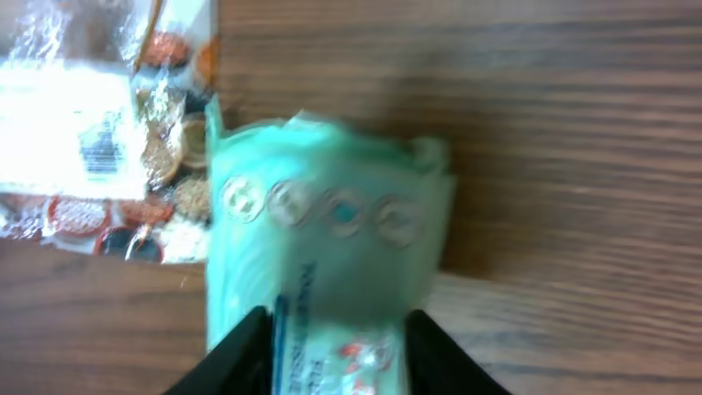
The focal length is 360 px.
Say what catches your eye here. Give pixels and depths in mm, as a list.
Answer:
- larger teal packet [330, 187]: 87 mm
- snack bag [166, 177]: 118 mm

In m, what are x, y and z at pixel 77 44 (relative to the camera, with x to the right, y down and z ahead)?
(-0.083, -0.046, 0.108)

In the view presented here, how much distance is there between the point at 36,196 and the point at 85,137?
0.097ft

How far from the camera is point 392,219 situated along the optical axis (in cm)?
8.8

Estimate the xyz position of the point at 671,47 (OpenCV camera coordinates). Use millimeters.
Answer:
(82, -38, 90)

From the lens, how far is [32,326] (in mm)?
177

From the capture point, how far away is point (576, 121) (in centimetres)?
9.8

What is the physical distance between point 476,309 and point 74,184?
13.8cm

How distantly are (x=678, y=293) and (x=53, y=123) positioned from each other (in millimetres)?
192

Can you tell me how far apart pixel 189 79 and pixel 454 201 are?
9.5 cm

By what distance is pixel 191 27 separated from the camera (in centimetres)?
11.6

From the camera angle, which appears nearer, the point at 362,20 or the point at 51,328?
the point at 362,20

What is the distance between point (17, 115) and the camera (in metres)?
0.108

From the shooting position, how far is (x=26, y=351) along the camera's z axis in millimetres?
183

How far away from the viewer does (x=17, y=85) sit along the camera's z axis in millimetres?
106

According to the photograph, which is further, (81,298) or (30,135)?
(81,298)

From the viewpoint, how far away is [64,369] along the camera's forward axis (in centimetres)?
17.8

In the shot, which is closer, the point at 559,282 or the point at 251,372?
the point at 251,372
